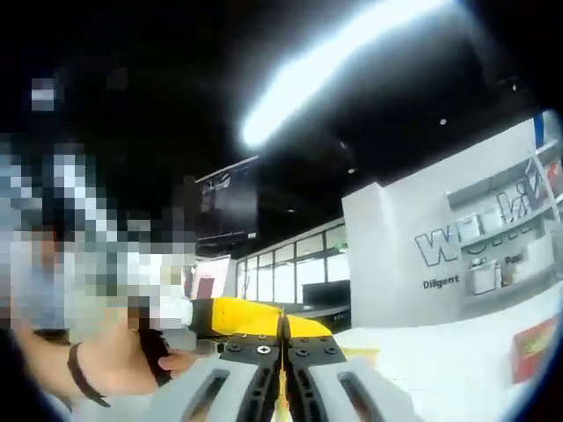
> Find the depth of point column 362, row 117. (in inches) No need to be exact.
66
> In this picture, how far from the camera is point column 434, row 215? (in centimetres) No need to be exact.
190
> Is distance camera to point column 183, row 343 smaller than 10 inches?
yes
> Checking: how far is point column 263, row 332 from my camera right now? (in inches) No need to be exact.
3
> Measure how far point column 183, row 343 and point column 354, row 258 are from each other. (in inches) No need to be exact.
112
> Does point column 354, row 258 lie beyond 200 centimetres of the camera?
yes
